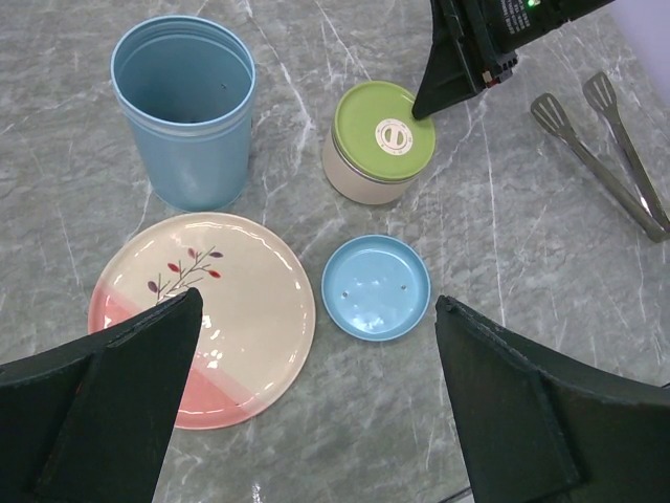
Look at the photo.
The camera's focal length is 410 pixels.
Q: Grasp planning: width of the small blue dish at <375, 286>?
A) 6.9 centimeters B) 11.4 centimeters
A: B)
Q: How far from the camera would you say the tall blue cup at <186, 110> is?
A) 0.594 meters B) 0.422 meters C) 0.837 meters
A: B)
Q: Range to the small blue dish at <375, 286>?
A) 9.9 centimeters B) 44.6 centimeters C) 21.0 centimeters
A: B)
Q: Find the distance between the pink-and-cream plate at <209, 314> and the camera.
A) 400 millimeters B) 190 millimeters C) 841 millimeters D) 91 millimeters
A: A)
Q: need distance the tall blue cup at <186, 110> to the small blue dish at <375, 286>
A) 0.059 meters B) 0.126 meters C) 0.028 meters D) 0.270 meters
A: D)
